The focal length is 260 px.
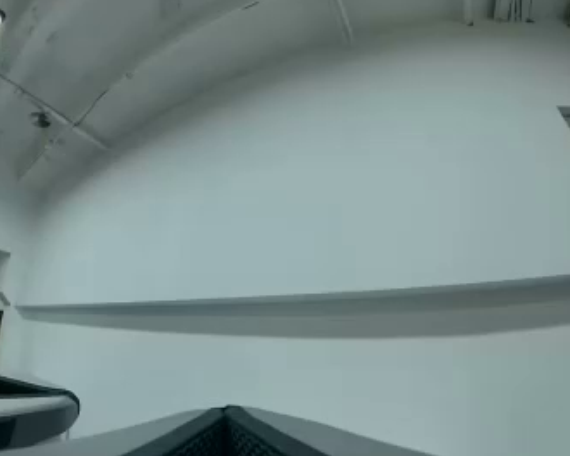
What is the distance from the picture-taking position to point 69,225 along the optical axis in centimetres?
199.7

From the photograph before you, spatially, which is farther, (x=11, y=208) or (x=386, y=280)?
(x=11, y=208)

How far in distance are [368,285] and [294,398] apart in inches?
21.31

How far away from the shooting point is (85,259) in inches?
64.41

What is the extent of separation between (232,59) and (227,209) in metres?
1.228

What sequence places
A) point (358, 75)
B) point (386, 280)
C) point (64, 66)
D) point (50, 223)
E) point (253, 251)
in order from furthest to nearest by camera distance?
point (50, 223)
point (64, 66)
point (358, 75)
point (253, 251)
point (386, 280)

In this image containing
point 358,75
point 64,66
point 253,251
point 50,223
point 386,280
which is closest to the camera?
point 386,280

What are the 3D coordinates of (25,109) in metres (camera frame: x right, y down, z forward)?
(-2.548, -1.403, 1.855)

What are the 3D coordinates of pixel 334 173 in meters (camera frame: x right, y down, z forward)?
(0.212, -0.234, 1.150)

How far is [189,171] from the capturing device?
1.534 m

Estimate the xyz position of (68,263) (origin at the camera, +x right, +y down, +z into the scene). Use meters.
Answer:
(-1.831, 0.230, 1.742)

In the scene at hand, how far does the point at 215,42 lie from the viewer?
5.339 ft

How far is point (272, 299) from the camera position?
102.7cm

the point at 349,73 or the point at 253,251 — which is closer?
the point at 253,251

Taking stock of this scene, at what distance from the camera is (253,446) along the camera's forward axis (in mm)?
71

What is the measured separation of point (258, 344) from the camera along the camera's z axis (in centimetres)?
107.2

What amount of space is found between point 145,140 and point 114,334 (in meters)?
1.558

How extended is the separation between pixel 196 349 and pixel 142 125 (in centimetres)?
203.5

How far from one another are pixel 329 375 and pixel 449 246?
648 mm

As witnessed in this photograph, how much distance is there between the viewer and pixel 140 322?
1.363m

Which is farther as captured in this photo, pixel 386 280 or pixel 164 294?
pixel 164 294

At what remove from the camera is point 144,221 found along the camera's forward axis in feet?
4.926

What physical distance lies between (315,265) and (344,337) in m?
0.314
